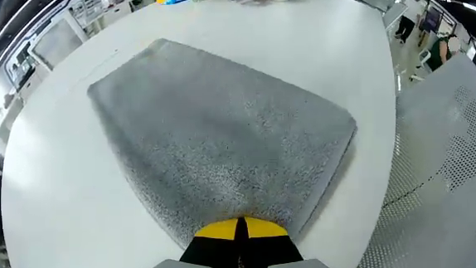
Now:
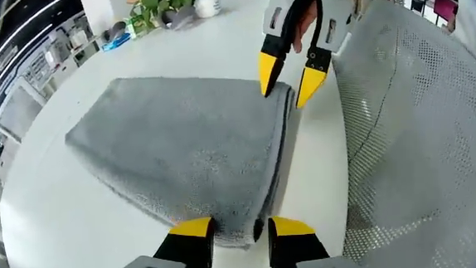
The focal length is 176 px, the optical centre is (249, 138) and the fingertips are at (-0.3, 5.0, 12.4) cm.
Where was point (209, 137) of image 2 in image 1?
[249, 143]
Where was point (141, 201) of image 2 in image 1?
[143, 198]
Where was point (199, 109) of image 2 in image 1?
[245, 107]
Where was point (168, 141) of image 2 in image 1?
[199, 132]
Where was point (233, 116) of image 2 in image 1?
[284, 129]
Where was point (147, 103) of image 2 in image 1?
[188, 78]
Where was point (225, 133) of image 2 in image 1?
[270, 145]
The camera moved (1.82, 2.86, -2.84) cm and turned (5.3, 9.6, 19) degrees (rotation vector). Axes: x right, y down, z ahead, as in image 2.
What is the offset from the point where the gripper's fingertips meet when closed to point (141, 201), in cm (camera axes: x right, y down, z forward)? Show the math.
Same point in image 1: (143, 198)
Lens distortion: noticeable, but triangulation still works here
With the camera's turn undone = (143, 198) rotated by (-5.3, -9.6, -19) degrees = (126, 268)
Disparity in y = 268 − 201 = 67 px
Pixels from centre = 268 − 138 = 130 px
Depth = (focal length × move down − pixels from centre × move ahead) ÷ disparity = (176 × 2.86 − 130 × (-2.84)) ÷ 67 = (503.36 − (-369.2)) ÷ 67 = 872.56 ÷ 67 = 13.0 cm
Right of the camera ≈ -9.8 cm
Down from the camera ≈ 5.6 cm
Offset = (right, down, depth) − fingertips = (-9.8, 5.6, 13.0) − (-0.3, 5.0, 12.4) = (-9.5, 0.6, 0.6) cm
If I closed now, would that point be between the fingertips? no
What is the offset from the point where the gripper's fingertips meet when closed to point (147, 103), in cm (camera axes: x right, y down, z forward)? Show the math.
Same point in image 1: (188, 78)
Lens distortion: too large to triangulate
Estimated depth ≈ 22.1 cm
Right of the camera ≈ -14.8 cm
Down from the camera ≈ -5.2 cm
Offset = (right, down, depth) − fingertips = (-14.8, -5.2, 22.1) − (-0.3, 5.0, 12.4) = (-14.5, -10.2, 9.7) cm
If I closed now, would that point be between the fingertips? no
